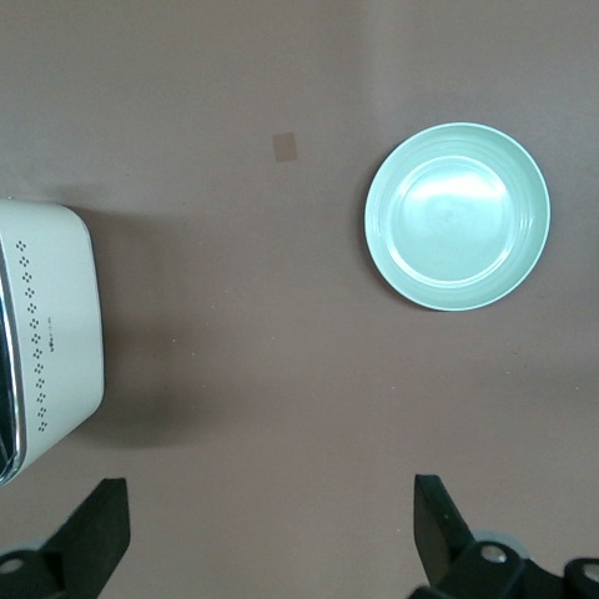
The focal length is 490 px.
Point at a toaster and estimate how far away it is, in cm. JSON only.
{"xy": [3, 355], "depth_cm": 37.9}
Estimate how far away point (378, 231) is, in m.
0.525
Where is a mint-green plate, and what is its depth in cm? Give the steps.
Position in the image: (457, 212)
Edge pixels: (457, 124), (457, 310)
Apparent size = 310 - 124 = 186 px
Physical size ≈ 19.7 cm
Distance from the camera = focal length · physical size / apparent size = 490 · 19.7 / 186 = 51.9 cm
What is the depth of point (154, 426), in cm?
57.3
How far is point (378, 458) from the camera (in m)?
0.576
